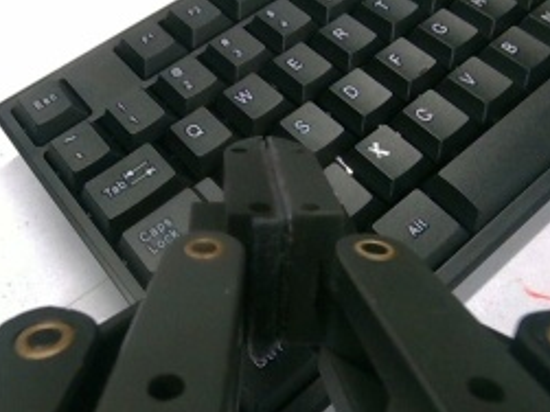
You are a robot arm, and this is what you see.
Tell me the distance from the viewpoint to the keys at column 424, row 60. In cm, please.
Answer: About 14.4 centimetres.
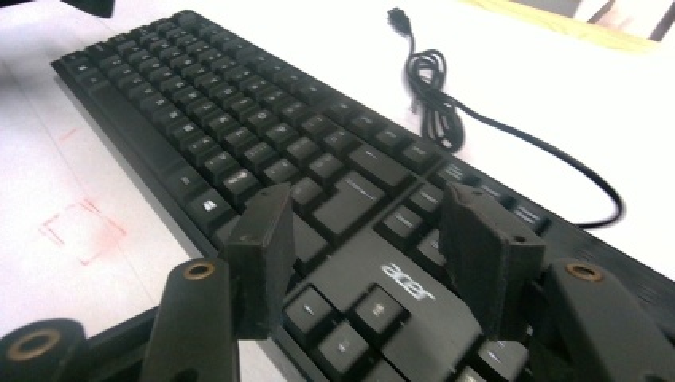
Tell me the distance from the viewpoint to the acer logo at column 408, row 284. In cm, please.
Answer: About 14.1 centimetres.
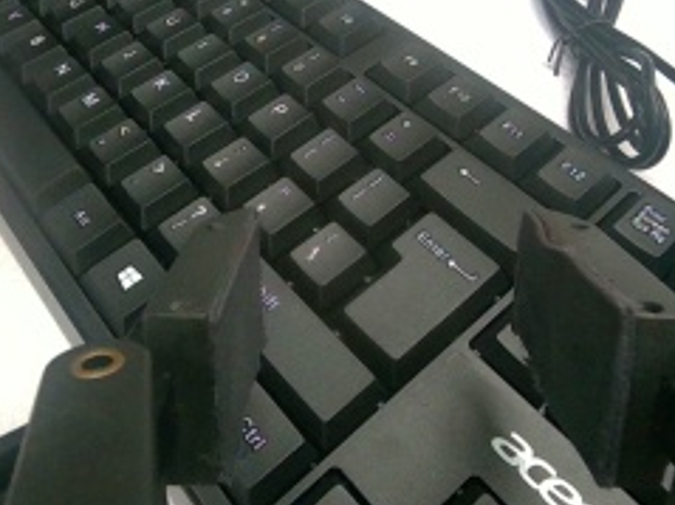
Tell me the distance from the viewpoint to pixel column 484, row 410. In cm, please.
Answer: About 12.5 centimetres.
